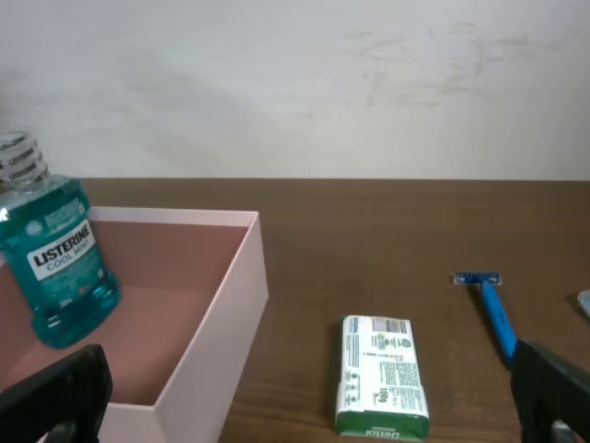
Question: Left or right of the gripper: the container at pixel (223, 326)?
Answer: My answer: left.

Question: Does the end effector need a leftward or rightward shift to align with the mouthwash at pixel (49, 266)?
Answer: Should be left.

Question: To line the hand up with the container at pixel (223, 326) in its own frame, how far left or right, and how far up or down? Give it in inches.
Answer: You'd move 2.0 inches left and 4.0 inches down.

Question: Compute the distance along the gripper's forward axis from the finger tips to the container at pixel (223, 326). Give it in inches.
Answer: 5.4 inches.

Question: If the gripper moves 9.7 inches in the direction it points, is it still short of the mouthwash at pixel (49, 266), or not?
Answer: no

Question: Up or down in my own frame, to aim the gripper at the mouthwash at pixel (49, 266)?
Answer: It's down in the gripper's frame.

